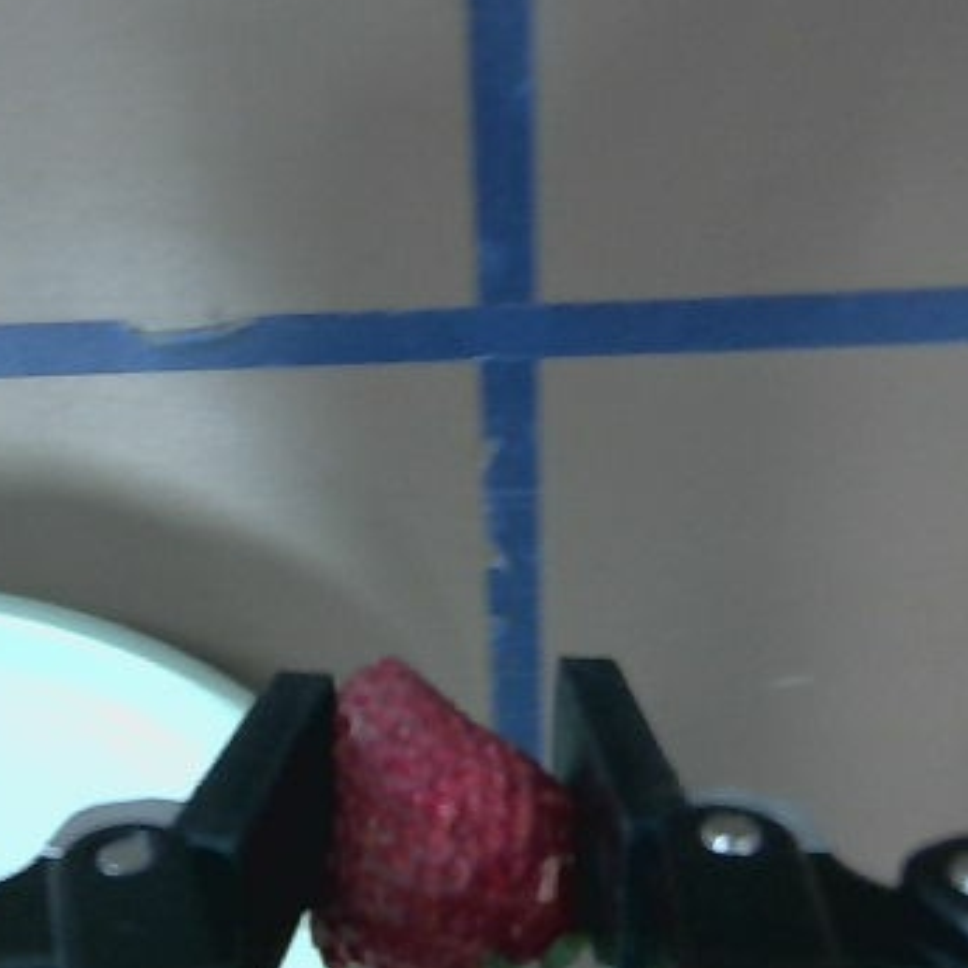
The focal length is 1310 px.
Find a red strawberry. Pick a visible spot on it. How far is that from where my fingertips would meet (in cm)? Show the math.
Where the fingertips would meet: pixel (435, 741), depth ≈ 15.9 cm
Red strawberry: pixel (447, 910), depth ≈ 12.5 cm
Ahead = object depth - fingertip depth = 12.5 - 15.9 = -3.4 cm
Right of the fingertips ≈ -0.1 cm
Down from the fingertips ≈ 0.8 cm
Distance = sqrt(ahead^2 + right^2 + down^2) = sqrt((-3.4)^2 + (-0.1)^2 + 0.8^2) = 3.5 cm
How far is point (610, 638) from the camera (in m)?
0.239
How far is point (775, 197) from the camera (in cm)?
20.1
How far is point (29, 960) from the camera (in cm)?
10.3
